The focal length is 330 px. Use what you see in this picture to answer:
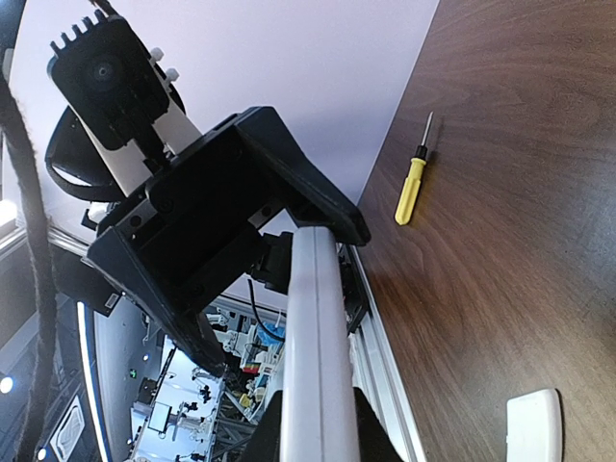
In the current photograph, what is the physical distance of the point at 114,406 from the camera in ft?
11.697

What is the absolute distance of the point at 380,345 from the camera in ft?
1.150

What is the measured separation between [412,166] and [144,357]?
17.321ft

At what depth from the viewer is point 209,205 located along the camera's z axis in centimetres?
15.5

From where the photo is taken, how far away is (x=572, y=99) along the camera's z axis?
167mm

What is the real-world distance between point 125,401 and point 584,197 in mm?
5297

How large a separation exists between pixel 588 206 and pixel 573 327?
0.071 m

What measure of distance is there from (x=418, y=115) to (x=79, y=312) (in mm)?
4576

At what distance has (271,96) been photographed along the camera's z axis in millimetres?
597

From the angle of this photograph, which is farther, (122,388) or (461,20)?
(122,388)

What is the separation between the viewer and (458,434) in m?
0.183

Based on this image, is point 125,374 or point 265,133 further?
point 125,374

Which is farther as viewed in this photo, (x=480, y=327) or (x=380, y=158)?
(x=380, y=158)

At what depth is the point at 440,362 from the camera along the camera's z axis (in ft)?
0.782

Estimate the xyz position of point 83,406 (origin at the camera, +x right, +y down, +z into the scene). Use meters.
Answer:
(-3.016, 2.338, 3.117)

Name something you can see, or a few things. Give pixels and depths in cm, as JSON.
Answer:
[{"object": "remote control", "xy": [535, 429], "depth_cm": 12.3}]

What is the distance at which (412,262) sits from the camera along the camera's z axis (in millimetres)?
345

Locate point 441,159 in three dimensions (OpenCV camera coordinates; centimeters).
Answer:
(14.6, -7.9, 34.7)
